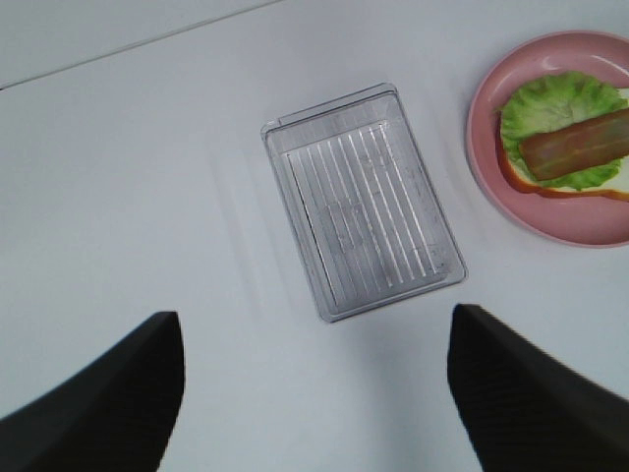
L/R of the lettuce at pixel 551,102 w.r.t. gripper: right
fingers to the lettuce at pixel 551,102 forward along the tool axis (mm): 355
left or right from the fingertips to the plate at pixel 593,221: right
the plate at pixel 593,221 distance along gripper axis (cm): 31
